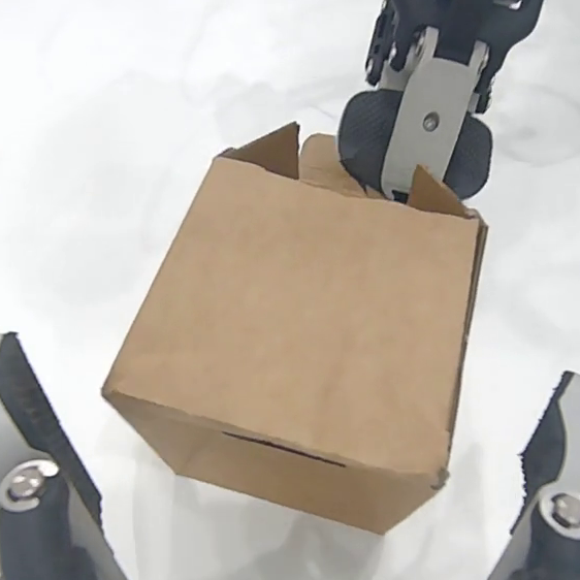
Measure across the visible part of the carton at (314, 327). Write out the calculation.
True size ≈ 7.8 cm
Endpoints: (160, 268), (460, 384)
Size in the image = sqrt((460 - 160)^2 + (384 - 268)^2) = 322 px
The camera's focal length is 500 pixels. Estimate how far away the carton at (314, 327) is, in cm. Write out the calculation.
Depth = focal length * true size / size in the image = 500 * 7.8 / 322 = 12.1 cm
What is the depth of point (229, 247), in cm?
12.8
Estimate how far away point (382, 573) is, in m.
0.172
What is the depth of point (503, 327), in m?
0.220
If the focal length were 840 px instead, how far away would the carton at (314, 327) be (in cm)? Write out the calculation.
Depth = focal length * true size / size in the image = 840 * 7.8 / 322 = 20.3 cm
